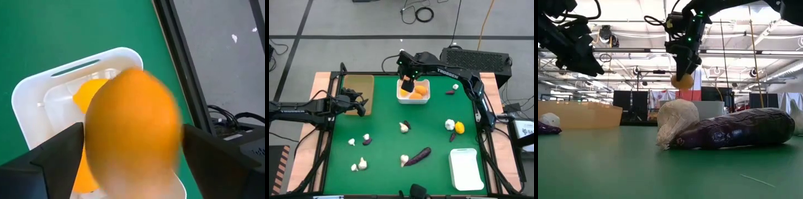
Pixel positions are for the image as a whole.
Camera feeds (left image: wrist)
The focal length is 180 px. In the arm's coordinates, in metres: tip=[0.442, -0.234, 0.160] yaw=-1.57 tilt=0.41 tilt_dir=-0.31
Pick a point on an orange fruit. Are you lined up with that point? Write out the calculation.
Orange fruit: at (132, 124)
Spot straight below the gripper: (134, 130)
Error right in the image ≈ -0.005 m
Error up in the image ≈ 0.006 m
Image right, in the arm's axes = (cos(yaw), sin(yaw)) = (cos(-1.57), sin(-1.57)) = (0.001, -1.000)
Image up, in the arm's axes = (-sin(yaw), cos(yaw)) = (1.000, 0.001)
Move = error right × image right + error up × image up = -0.005 × (0.001, -1.000) + 0.006 × (1.000, 0.001) = (0.006, 0.005) m
New position = tip + move = (0.442, -0.234) + (0.006, 0.005) = (0.448, -0.229) m
Length of the move = √(0.006² + 0.005²) = 0.008 m
Lined up (within 0.02 m)? 0.008 < 0.02, so yes
